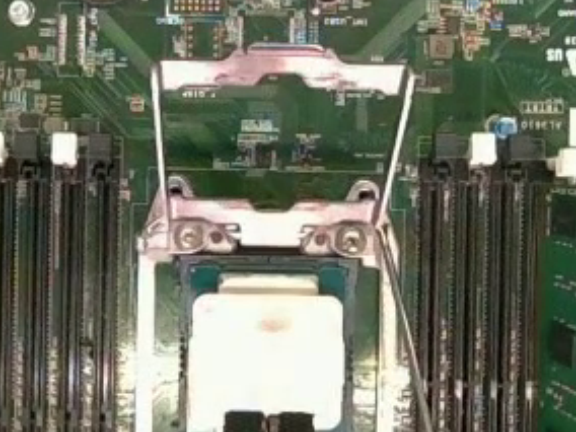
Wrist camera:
I need the actual distance from the cpu cover at (282, 69) to the point at (171, 394), not the on-screen one. Answer in cm. Number only.
Answer: 9.9
Checking: how far is the cpu cover at (282, 69) from my camera right now, in cm? Number only.
Answer: 22.8
Let me know the depth of the point at (195, 430). Answer in cm. Number only.
Answer: 23.4
